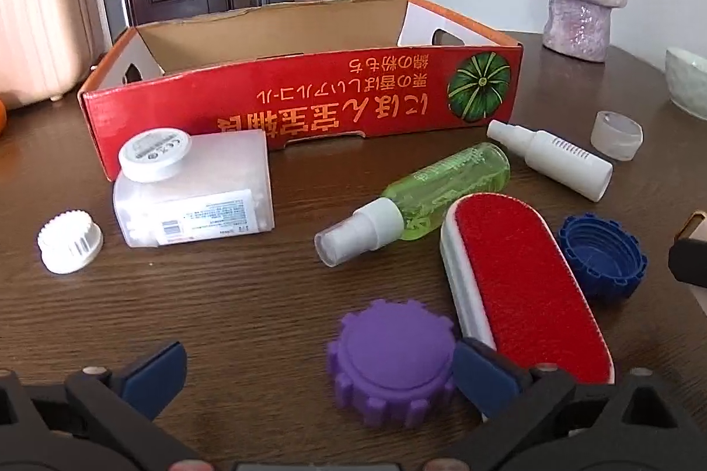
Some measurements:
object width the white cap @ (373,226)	1.8 centimetres
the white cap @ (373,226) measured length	4.5 centimetres
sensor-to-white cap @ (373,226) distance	20.7 centimetres
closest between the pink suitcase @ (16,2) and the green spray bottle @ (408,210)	the green spray bottle
